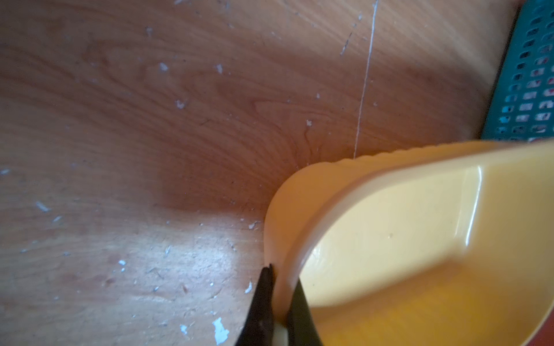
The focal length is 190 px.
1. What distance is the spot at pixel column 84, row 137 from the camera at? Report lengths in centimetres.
9.0 cm
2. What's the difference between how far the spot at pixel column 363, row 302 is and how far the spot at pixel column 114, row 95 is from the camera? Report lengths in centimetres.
8.2 cm
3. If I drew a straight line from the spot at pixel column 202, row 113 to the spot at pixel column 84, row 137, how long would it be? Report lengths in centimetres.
5.3 cm
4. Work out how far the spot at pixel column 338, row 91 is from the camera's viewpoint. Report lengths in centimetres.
13.9 cm
